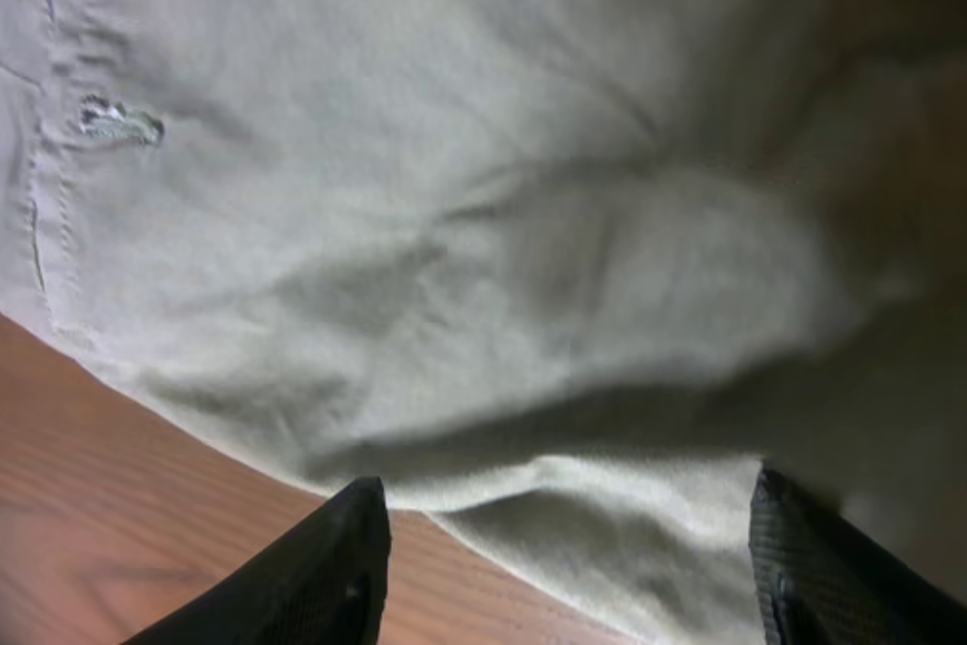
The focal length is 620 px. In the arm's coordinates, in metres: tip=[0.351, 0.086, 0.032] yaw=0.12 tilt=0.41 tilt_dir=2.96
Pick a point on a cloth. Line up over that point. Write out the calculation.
Cloth: at (572, 231)
Where the gripper would land: (634, 416)
Gap right in the image ≈ -0.014 m
Gap up in the image ≈ 0.037 m
Image right, in the arm's axes = (cos(yaw), sin(yaw)) = (cos(0.12), sin(0.12)) = (0.993, 0.120)
Image up, in the arm's axes = (-sin(yaw), cos(yaw)) = (-0.120, 0.993)
Move = gap right × image right + gap up × image up = -0.014 × (0.993, 0.120) + 0.037 × (-0.120, 0.993) = (-0.018, 0.035) m
Target = tip + move = (0.351, 0.086) + (-0.018, 0.035) = (0.333, 0.121) m
Length of the move = √((-0.018)² + 0.035²) = 0.039 m
Already lined up (within 0.02 m)? 0.039 ≥ 0.02, so no
